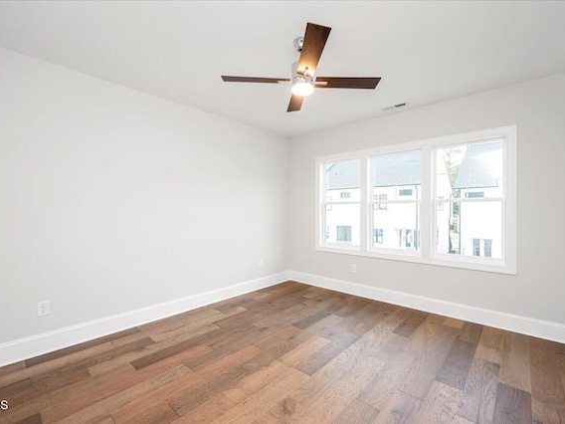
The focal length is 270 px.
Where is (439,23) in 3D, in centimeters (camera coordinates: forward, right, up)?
(197, 120, 143)

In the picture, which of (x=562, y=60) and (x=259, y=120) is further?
(x=259, y=120)

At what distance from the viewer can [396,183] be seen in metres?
3.92

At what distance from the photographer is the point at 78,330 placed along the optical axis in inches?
110

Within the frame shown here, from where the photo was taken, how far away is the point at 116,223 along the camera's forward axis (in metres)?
3.08

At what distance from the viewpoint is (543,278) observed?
271 centimetres

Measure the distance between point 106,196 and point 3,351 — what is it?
159 cm

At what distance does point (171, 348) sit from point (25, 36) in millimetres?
2997

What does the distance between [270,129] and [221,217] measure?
1.81 m

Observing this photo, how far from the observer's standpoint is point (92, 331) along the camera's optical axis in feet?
9.46

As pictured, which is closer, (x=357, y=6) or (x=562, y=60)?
(x=357, y=6)

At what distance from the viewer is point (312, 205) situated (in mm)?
4872

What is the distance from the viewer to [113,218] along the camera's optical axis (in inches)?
120

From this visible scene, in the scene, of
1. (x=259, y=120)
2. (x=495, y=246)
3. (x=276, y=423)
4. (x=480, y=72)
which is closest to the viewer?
(x=276, y=423)

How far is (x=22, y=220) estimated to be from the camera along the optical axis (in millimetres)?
2518

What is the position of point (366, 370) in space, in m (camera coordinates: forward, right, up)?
(2.23, 0.72, -1.35)

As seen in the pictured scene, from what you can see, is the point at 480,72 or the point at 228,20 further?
the point at 480,72

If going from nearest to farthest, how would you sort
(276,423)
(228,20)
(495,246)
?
(276,423)
(228,20)
(495,246)

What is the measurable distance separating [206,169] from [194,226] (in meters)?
0.84

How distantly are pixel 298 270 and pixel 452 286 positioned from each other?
2550 millimetres

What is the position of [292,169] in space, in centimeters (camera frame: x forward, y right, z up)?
(520, 22, 83)

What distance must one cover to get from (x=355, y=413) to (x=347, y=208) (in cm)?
316

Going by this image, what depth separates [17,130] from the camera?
2496mm
